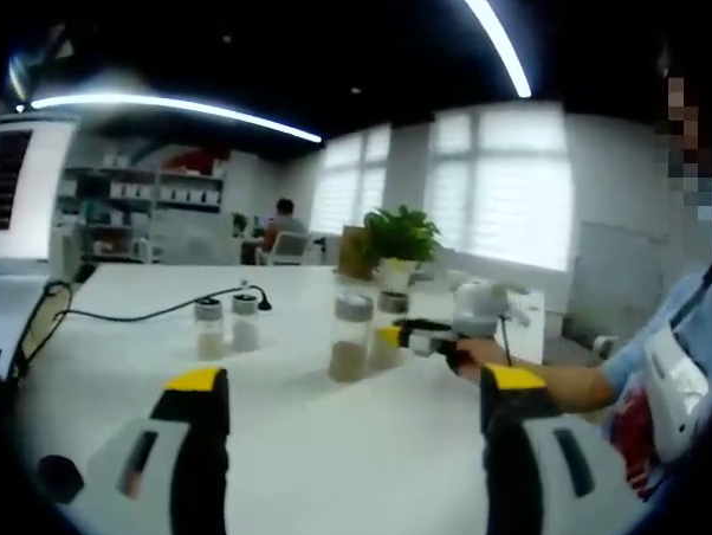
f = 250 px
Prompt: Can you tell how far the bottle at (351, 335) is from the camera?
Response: Roughly 32.9cm

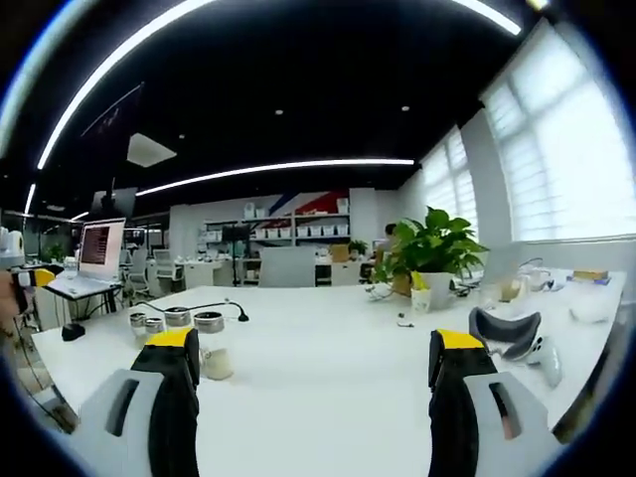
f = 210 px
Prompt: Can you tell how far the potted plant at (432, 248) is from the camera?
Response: Roughly 63.2cm

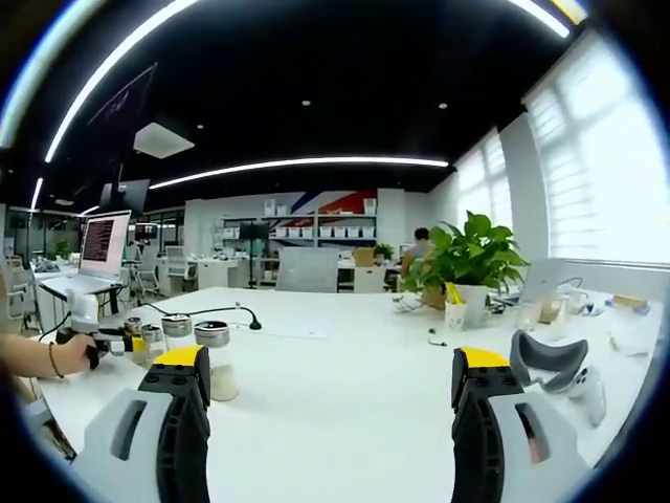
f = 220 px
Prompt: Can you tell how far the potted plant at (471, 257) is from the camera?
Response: Roughly 54.5cm

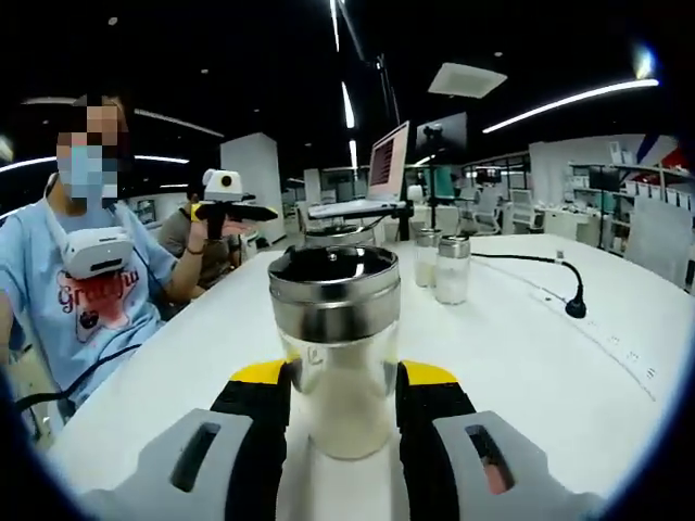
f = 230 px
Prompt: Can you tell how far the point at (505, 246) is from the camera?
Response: Roughly 56.8cm

